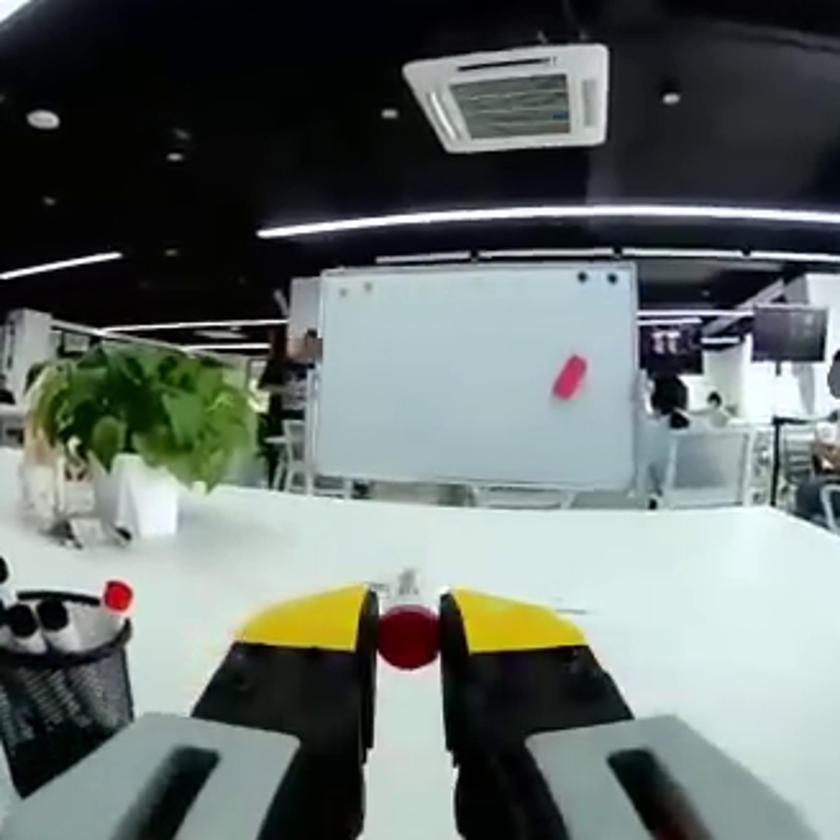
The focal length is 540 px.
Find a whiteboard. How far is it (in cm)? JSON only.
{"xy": [441, 357], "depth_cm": 146.8}
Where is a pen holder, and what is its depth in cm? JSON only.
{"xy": [55, 702], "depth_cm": 16.4}
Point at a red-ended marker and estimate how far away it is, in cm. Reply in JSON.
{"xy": [408, 633], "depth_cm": 10.1}
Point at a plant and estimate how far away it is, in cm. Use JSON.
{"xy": [170, 408], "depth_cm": 69.8}
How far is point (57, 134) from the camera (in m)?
2.94
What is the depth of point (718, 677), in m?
0.30
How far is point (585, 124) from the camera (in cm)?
261.6
